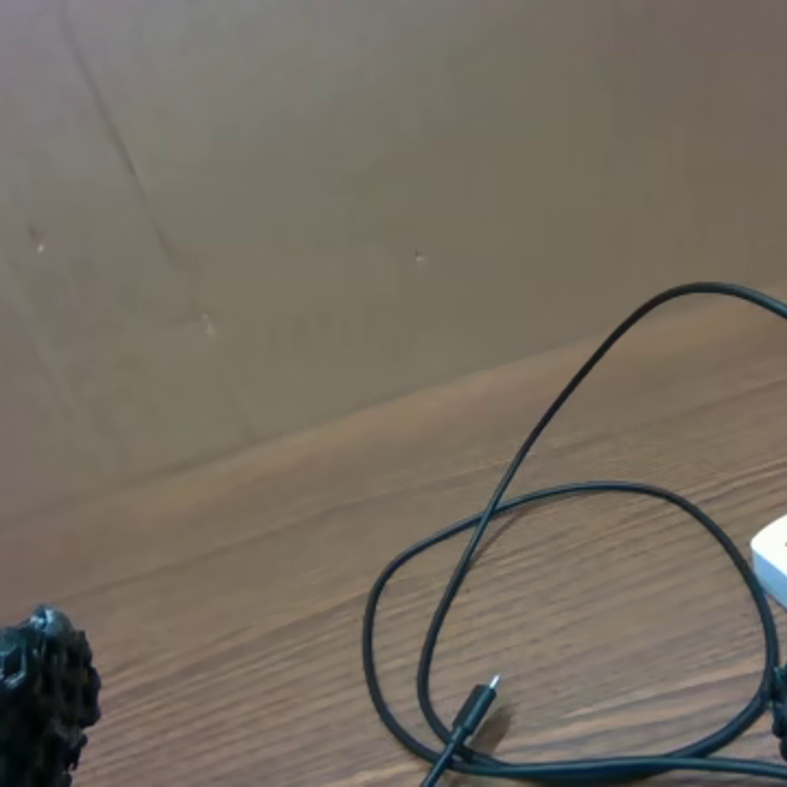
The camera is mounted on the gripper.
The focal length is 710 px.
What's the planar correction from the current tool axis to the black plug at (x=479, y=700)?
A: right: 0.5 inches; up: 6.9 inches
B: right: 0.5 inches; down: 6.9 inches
B
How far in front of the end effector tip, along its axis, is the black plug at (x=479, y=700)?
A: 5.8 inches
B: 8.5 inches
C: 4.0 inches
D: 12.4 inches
A
